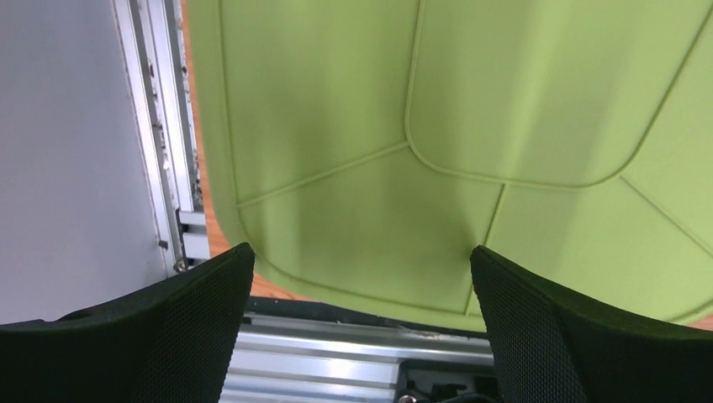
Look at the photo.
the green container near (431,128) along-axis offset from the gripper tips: 2.0 cm
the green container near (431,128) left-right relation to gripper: right
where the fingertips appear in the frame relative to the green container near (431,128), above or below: below
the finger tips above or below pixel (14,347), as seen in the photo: above
